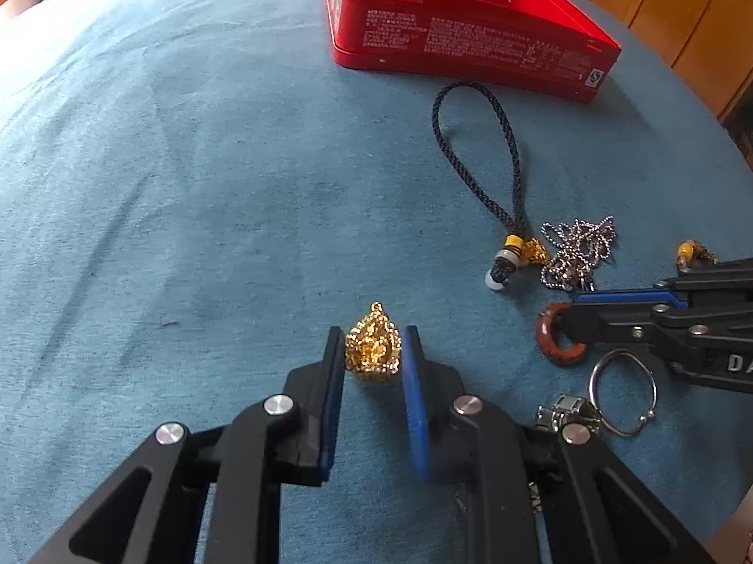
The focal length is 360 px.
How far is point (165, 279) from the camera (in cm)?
13.5
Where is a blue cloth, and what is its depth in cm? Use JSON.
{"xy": [149, 208], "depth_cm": 15.0}
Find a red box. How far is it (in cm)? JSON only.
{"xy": [407, 5], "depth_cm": 19.1}
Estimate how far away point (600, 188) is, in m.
0.21
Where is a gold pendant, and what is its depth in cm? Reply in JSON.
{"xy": [372, 344], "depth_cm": 12.3}
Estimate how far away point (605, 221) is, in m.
0.19
